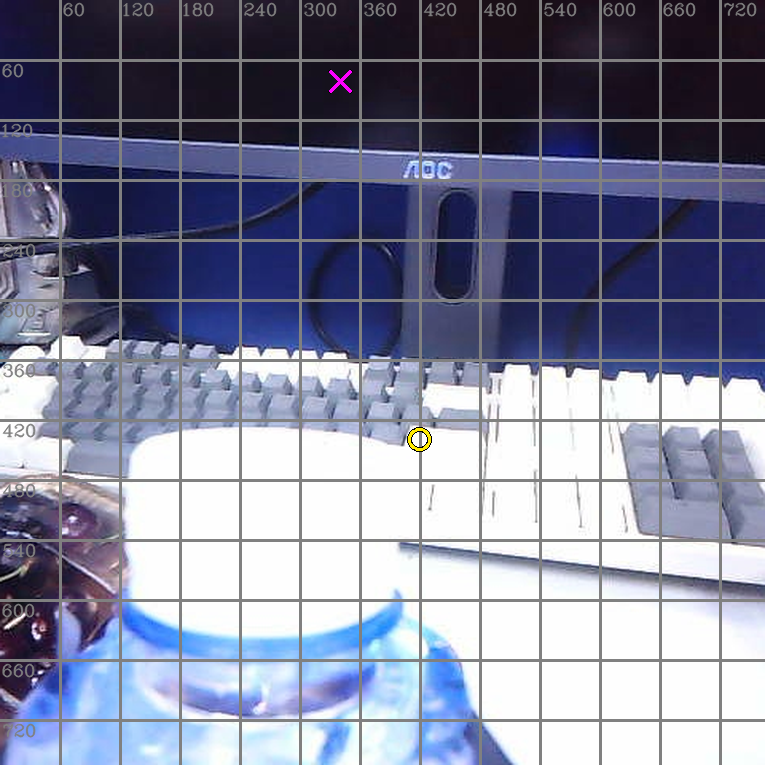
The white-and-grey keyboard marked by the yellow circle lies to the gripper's right.
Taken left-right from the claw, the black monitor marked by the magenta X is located 6 mm to the right.
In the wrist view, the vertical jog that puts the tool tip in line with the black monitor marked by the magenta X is 21 mm up.
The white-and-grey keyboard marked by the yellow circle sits 380 mm from the camera.
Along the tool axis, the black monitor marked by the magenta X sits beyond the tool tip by 311 mm.
